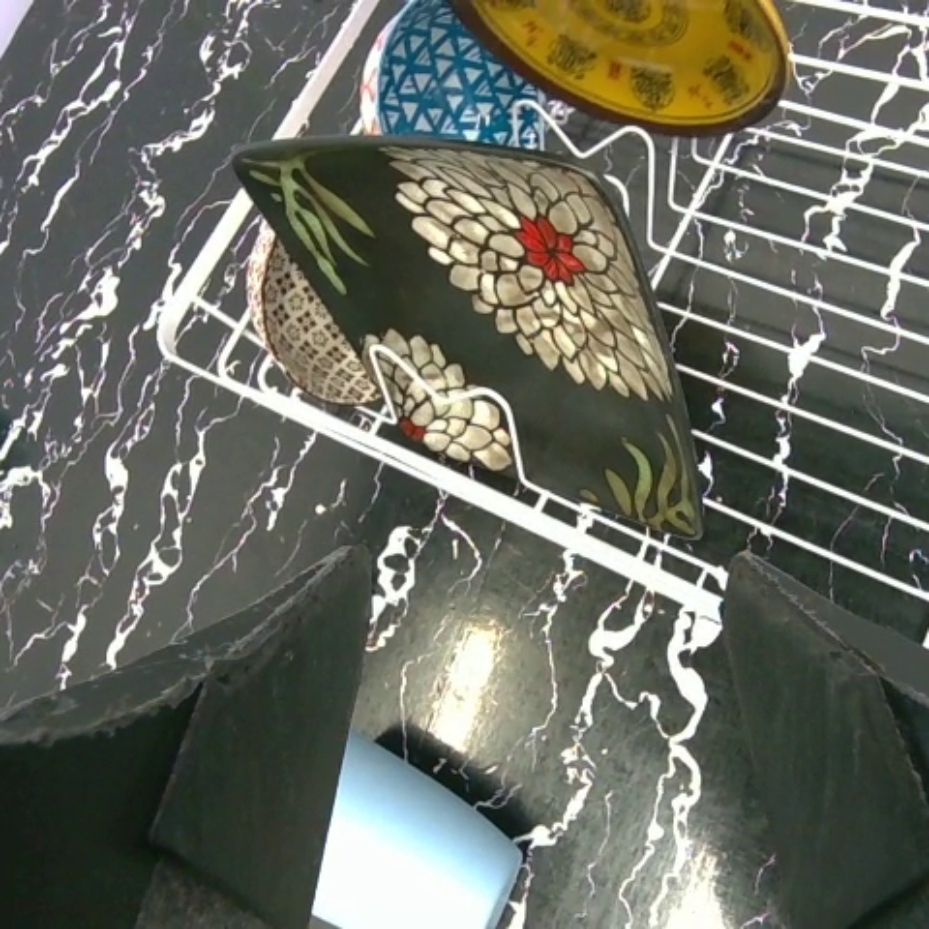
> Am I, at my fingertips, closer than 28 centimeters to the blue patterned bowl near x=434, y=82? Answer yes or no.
No
